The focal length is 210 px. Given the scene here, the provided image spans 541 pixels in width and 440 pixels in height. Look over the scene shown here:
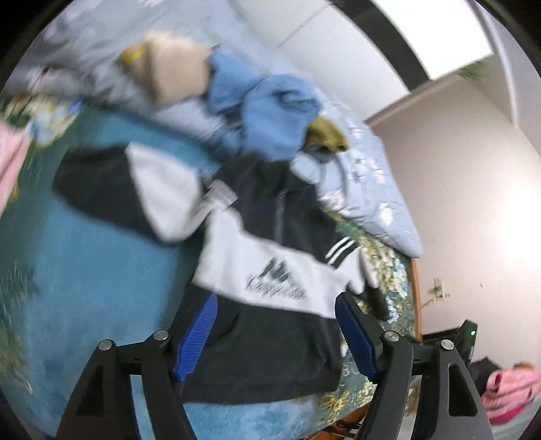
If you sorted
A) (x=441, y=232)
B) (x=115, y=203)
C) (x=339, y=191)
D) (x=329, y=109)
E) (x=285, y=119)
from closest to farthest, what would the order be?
(x=115, y=203) < (x=285, y=119) < (x=339, y=191) < (x=329, y=109) < (x=441, y=232)

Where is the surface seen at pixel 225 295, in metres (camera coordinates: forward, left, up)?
(0.328, 0.077, -0.102)

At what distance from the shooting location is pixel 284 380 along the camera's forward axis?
33.6cm

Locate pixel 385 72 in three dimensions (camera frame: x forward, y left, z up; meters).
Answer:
(1.059, -0.881, 1.252)

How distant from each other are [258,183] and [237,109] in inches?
7.24

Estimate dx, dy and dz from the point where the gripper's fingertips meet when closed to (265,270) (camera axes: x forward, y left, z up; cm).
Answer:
(26.5, 1.2, -3.4)

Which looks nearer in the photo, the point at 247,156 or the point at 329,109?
the point at 247,156

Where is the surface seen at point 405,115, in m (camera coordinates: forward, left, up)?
(2.286, -2.025, 1.793)

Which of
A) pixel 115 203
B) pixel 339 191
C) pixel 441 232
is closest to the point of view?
pixel 115 203

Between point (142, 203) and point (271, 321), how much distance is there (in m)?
0.306

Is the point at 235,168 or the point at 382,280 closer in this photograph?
the point at 235,168

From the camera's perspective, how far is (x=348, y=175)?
70.7cm

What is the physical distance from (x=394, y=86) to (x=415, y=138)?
1.355 m

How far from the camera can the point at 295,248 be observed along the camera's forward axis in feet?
1.524

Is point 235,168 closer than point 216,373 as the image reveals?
No

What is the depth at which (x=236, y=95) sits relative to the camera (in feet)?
1.328

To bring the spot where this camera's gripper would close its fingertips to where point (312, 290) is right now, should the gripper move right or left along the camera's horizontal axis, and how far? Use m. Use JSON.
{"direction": "right", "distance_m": 0.092}

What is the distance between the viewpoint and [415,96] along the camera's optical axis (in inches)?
83.24

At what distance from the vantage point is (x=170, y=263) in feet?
1.009

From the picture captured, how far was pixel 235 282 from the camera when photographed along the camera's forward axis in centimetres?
34.7

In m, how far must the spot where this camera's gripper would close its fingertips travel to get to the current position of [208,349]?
0.230

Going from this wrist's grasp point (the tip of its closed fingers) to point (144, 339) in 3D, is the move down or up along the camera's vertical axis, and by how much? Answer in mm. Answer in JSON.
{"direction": "down", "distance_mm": 123}

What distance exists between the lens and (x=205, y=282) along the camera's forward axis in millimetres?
283

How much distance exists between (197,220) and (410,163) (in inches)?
110.36

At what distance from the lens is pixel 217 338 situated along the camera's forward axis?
0.301m

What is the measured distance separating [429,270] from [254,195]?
2149 mm
